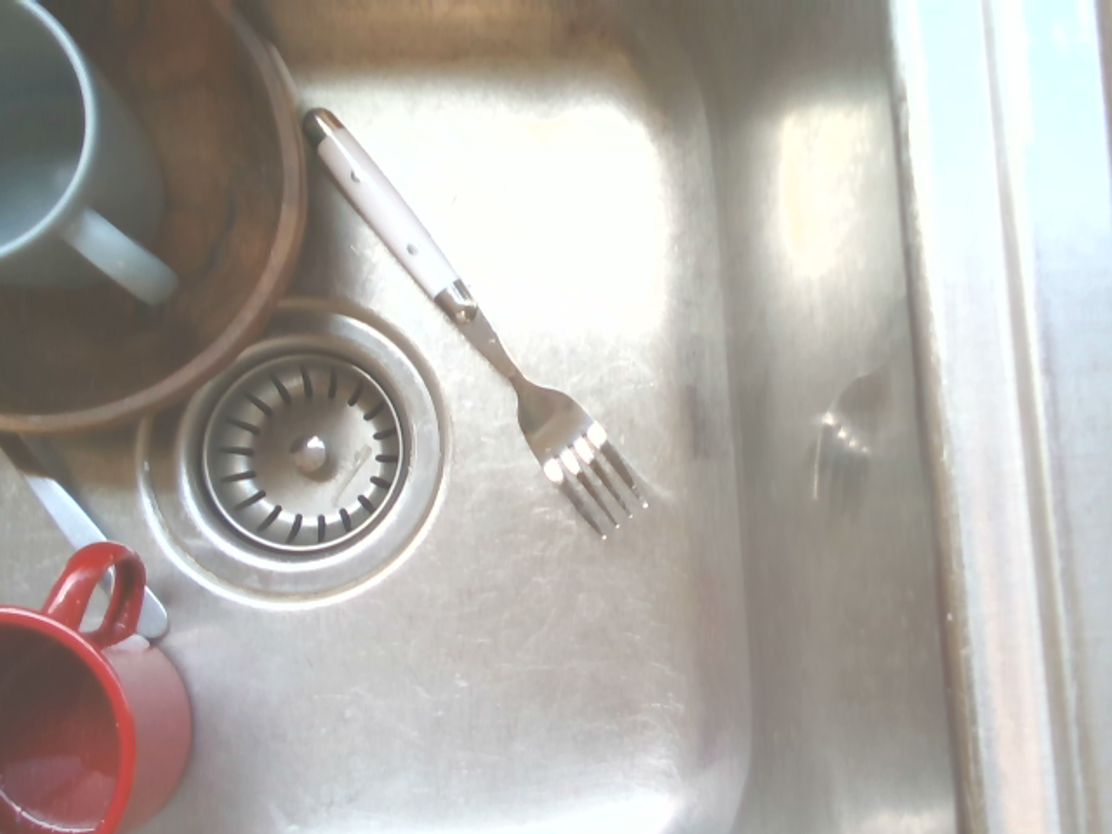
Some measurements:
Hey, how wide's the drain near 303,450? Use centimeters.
7.7 cm
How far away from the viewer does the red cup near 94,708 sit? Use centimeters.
36.6 cm
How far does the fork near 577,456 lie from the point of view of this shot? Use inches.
16.0 in
